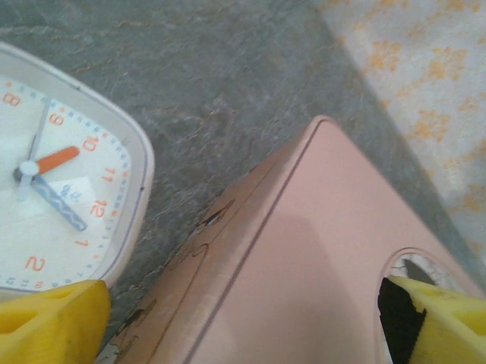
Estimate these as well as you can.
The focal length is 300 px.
[request] Side offset from my fingertips to the white clock at (53, 197) (inches)? Digits only. Count right as positive.
[reply] -2.8
[request] Along the gripper's pointing direction, how far is the fingertip plane from the white clock at (53, 197) (inches)? Digits only.
[reply] 1.1
[request] In this picture, the tin at (304, 265) is left of the gripper or right?
[reply] right
[request] What's the approach-axis offset to the tin at (304, 265) from the fingertips (inches)? Digits only.
[reply] 0.4
[request] From the wrist camera's point of view, how high or low is the white clock at (53, 197) relative to the gripper's aim (inches)? Digits only. Count down as positive.
[reply] -0.7
